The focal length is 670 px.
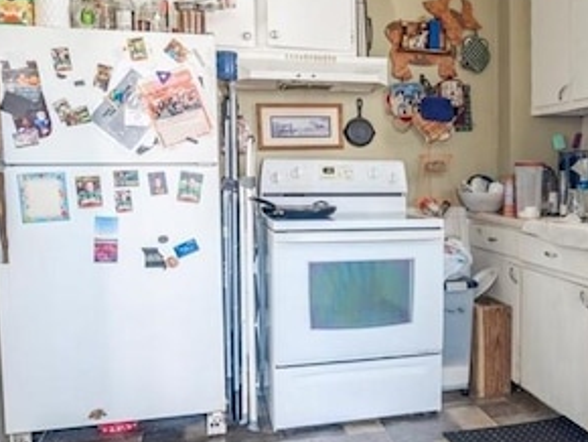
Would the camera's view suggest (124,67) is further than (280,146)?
No

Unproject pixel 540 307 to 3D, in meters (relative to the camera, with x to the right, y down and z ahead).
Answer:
(1.05, 0.37, 2.72)

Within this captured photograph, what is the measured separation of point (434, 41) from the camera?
3.54 m

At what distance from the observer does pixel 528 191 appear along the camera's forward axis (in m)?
3.17

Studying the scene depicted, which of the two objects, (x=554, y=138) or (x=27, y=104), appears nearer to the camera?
(x=27, y=104)

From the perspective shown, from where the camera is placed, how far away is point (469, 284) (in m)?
3.05

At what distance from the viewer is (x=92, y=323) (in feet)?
8.98

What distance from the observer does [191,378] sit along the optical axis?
2808 mm

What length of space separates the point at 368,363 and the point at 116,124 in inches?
53.6

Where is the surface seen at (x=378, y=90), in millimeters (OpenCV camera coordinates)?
(450, -684, 3488)

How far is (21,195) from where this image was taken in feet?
8.73

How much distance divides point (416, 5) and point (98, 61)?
175 cm

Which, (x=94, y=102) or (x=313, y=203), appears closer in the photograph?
(x=94, y=102)

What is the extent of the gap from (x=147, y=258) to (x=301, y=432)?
933 millimetres

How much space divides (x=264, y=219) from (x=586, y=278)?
140cm

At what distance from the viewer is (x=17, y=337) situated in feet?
8.91

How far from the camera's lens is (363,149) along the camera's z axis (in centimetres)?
355

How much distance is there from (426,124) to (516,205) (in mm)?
667

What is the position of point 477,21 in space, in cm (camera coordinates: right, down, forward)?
(103, -112, 362)

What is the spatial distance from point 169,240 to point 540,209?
1743 mm

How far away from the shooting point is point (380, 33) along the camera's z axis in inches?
140
